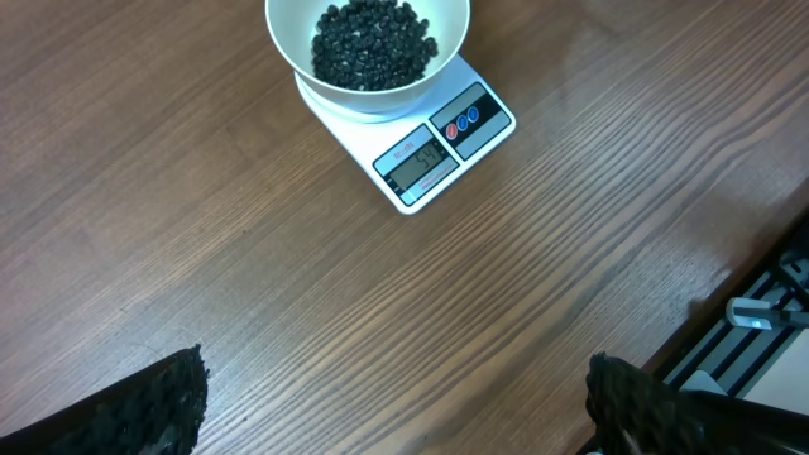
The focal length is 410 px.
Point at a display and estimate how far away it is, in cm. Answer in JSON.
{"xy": [425, 158], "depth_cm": 39.5}
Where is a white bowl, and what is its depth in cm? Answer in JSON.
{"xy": [448, 24], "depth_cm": 37.6}
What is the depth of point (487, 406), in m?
0.371
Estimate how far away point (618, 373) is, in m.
0.088
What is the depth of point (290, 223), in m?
0.396
